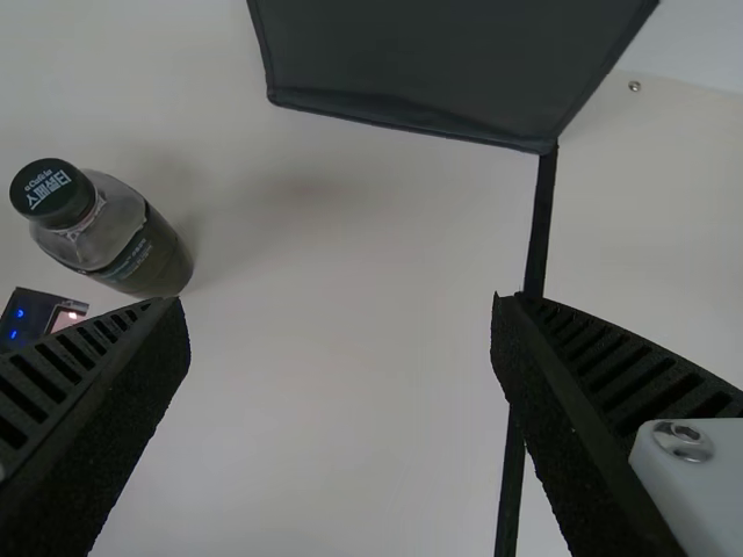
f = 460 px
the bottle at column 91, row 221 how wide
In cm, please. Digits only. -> 6
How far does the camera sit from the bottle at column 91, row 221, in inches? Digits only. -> 11
